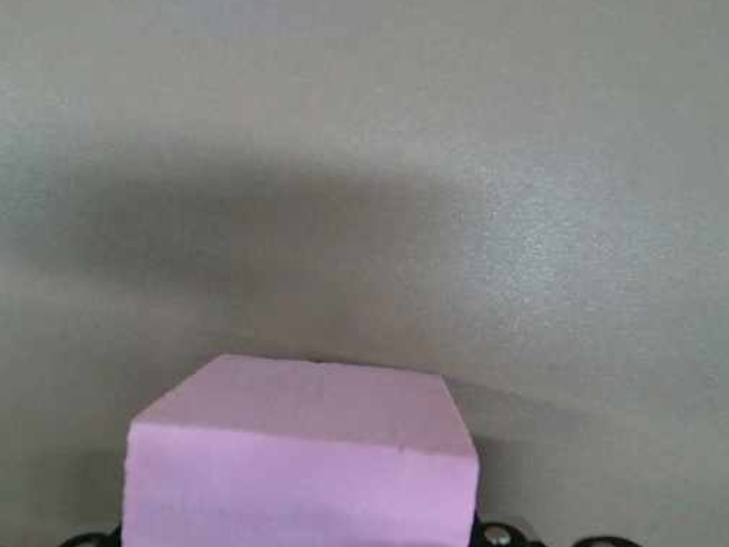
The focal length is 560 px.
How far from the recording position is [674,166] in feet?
0.496

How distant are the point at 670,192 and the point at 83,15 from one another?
0.166m

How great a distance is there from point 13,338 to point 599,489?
172 mm

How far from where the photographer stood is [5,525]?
163 millimetres

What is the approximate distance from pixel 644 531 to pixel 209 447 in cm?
12.9

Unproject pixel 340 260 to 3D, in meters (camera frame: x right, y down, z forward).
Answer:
(-0.007, -0.004, 0.155)

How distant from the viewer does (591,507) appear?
159 millimetres

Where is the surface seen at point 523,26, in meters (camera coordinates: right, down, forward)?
(0.042, -0.065, 0.149)

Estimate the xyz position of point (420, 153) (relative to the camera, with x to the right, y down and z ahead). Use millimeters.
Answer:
(15, -33, 152)

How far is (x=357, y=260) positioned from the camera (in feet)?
0.508

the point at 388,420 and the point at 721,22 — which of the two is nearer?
the point at 388,420

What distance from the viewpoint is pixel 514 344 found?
0.156 m

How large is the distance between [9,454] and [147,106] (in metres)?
0.109

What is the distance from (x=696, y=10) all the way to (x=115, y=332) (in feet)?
0.589

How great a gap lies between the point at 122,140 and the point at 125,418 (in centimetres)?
7.9

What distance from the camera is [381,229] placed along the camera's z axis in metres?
0.154

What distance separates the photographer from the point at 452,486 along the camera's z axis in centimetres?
10.3

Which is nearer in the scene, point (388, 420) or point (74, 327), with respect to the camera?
point (388, 420)

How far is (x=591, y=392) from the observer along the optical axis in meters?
0.157

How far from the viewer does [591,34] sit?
149 mm
